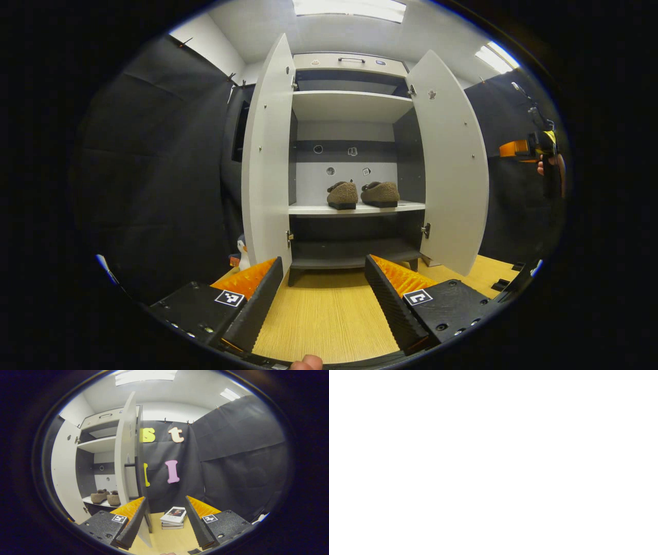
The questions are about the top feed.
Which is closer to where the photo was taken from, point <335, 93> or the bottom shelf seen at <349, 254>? point <335, 93>
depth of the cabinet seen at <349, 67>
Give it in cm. 50.6 cm
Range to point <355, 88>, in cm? 66.9 cm
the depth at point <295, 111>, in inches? 24.0 in
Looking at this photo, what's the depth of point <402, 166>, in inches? 27.3 in
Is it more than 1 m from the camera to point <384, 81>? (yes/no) no
